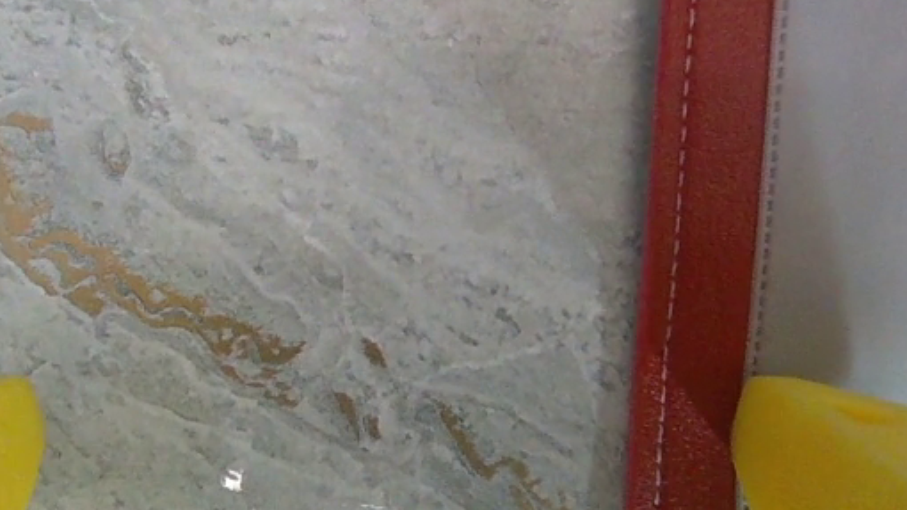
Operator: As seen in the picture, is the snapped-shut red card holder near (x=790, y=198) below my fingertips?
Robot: no
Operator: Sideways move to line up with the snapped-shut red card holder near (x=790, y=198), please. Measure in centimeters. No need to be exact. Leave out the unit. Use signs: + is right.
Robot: 6
